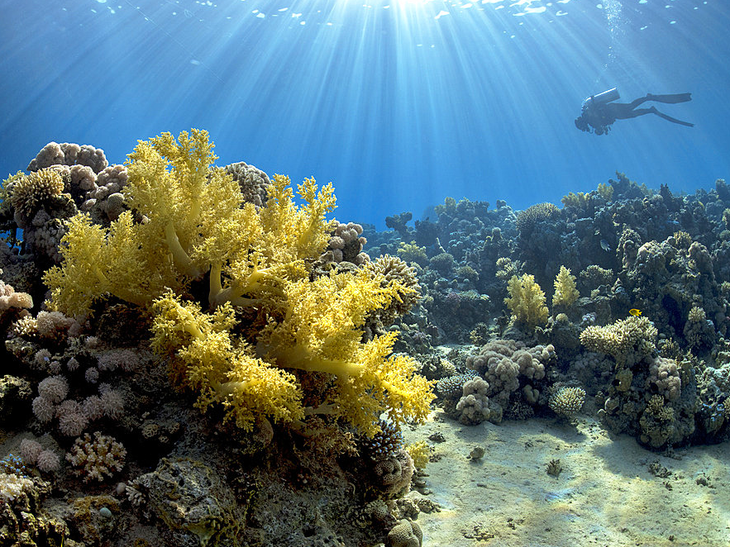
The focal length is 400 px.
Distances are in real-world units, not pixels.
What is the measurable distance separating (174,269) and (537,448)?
7.22 m

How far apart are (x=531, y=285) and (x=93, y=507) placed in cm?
1081

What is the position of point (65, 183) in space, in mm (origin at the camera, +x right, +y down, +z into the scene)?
(-3861, -1154, 4945)

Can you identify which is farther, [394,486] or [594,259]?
[594,259]

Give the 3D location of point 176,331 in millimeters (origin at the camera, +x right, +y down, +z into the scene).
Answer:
(-1482, 459, 3054)

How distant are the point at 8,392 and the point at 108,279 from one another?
1142 millimetres

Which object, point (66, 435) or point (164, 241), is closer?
point (66, 435)

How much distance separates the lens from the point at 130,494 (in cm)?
272

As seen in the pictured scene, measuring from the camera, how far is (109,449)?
9.72 feet

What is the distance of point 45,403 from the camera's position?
3029 millimetres

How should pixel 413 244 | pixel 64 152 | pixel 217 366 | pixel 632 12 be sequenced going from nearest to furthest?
pixel 217 366 → pixel 64 152 → pixel 413 244 → pixel 632 12

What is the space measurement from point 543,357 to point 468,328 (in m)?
4.53

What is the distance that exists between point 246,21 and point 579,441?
43.9m

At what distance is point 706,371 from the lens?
8.80m

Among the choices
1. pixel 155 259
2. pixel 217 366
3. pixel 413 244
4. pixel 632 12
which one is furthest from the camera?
pixel 632 12

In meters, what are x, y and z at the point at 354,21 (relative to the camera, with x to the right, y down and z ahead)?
(-1.18, -26.48, 41.82)

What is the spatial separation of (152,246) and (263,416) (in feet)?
6.36

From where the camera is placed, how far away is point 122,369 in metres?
3.39

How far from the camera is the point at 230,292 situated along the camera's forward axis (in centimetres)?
356

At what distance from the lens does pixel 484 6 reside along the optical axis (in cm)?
3946

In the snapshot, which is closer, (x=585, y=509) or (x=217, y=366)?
(x=217, y=366)

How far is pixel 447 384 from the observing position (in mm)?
9251

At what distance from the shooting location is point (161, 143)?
378 centimetres
